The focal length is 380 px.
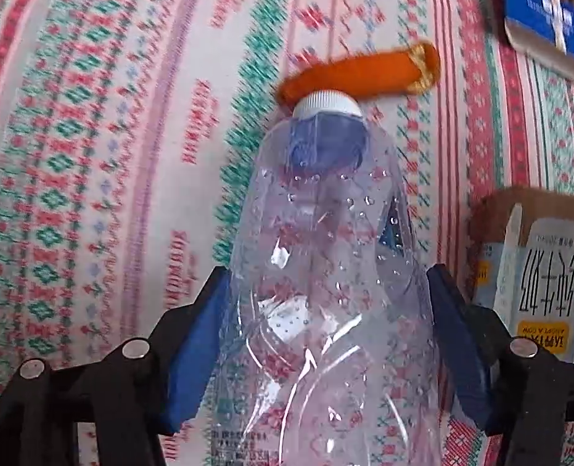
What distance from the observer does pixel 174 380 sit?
0.07m

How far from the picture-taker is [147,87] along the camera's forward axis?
16.6 cm

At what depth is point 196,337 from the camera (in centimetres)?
8.6

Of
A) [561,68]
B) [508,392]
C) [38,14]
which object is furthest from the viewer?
[561,68]

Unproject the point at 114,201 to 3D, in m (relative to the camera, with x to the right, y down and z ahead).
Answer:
(-0.079, -0.012, 0.161)

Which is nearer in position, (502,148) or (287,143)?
(287,143)

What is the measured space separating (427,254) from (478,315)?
92 mm

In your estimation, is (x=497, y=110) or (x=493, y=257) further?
(x=497, y=110)

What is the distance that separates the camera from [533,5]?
17.1cm

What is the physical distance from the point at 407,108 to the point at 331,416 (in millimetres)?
152

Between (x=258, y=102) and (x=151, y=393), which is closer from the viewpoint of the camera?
(x=151, y=393)

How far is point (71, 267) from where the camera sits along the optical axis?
15.7 cm

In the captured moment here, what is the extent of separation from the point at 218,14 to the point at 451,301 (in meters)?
0.17

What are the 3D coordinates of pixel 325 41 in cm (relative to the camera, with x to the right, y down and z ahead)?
(1.8, -9.7, 17.6)

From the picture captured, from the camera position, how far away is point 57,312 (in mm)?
154

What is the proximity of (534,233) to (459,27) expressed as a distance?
130 millimetres

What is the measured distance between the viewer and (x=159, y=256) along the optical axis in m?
0.16

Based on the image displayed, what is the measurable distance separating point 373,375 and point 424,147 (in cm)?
12.7

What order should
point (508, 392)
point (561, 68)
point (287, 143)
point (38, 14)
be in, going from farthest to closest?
point (561, 68), point (38, 14), point (287, 143), point (508, 392)

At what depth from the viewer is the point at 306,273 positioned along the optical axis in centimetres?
10.8

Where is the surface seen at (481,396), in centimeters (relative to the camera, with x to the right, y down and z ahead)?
(3.9, 3.6, 6.8)

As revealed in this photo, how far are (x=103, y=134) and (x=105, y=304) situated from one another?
0.08m

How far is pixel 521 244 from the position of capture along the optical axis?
150mm
